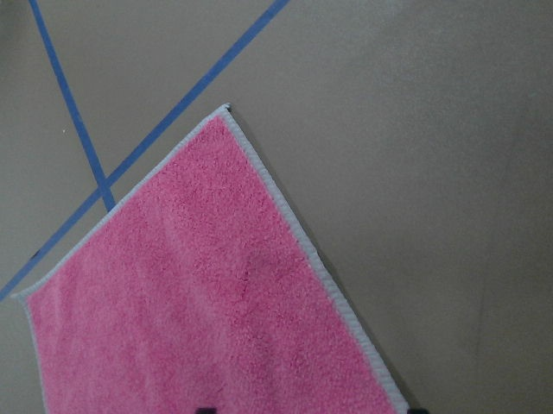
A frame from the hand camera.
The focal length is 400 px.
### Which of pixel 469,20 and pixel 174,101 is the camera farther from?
pixel 174,101

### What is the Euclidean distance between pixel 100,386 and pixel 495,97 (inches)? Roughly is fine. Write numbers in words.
eleven inches

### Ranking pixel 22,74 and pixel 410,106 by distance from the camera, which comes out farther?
pixel 22,74

